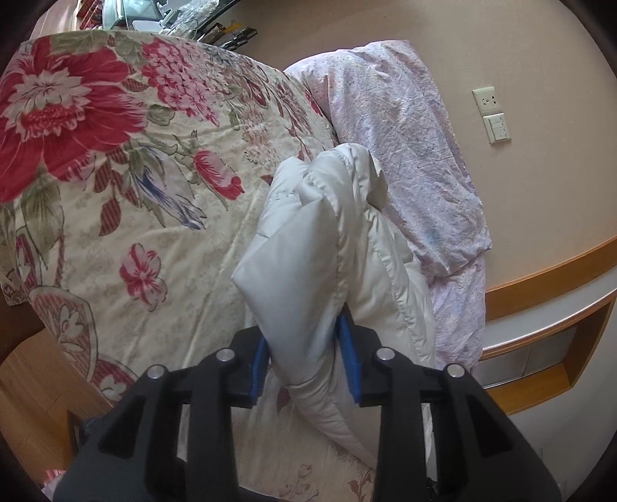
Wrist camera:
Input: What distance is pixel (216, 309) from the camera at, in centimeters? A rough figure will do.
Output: about 12 cm
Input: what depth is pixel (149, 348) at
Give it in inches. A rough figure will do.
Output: about 3 in
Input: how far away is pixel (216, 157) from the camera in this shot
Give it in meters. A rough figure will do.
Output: about 0.15 m
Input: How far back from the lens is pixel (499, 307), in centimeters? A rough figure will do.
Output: about 70 cm
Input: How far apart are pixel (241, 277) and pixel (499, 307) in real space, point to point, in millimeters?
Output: about 1017 mm
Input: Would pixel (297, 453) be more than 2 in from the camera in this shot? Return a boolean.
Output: true
